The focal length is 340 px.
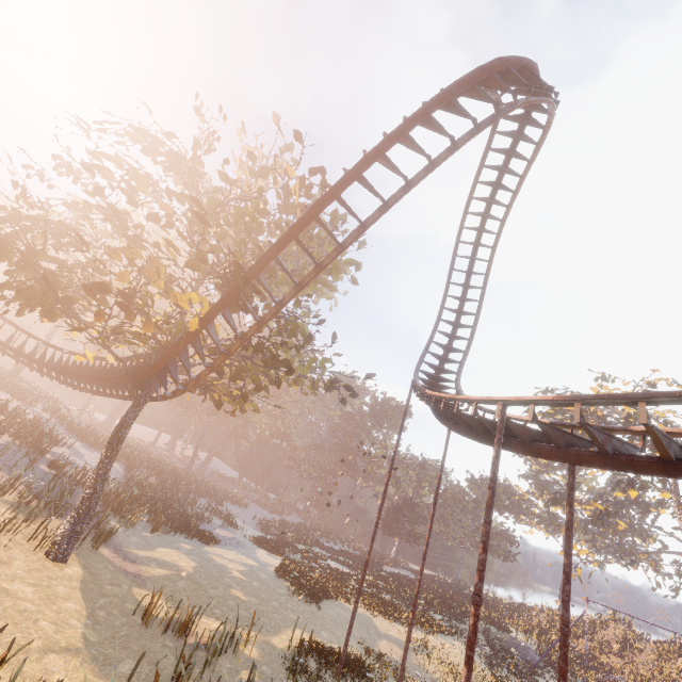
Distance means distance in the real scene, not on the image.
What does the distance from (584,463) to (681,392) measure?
2.36 m

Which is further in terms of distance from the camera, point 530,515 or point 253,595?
point 530,515

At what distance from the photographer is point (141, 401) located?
48.6ft

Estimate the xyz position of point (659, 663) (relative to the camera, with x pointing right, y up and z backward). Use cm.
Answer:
(2769, -2806, -2969)

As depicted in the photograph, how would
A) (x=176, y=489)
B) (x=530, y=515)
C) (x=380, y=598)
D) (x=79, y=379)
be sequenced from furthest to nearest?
1. (x=530, y=515)
2. (x=176, y=489)
3. (x=380, y=598)
4. (x=79, y=379)

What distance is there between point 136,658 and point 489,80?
20067 mm

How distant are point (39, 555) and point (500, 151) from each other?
82.6 ft

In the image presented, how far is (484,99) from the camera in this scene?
10.4 m

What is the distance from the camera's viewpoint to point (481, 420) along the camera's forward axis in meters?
9.09

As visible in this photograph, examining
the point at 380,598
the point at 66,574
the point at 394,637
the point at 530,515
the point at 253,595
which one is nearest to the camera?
the point at 66,574

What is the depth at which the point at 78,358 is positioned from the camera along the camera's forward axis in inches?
615

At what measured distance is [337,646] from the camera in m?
15.3

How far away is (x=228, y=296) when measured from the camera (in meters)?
11.3

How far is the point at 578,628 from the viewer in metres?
36.5

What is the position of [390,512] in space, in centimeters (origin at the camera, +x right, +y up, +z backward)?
(731, -2522, -5028)

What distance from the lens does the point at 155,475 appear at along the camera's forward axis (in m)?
35.7

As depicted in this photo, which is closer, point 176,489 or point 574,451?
point 574,451

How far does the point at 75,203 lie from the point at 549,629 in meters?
54.8

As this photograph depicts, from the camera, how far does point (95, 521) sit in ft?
57.3

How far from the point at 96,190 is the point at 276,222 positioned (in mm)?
7225

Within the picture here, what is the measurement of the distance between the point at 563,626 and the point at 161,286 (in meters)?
13.5

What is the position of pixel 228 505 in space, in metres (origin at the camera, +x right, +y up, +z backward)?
(-15.53, -22.74, -47.09)

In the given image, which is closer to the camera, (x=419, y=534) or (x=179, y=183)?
(x=179, y=183)
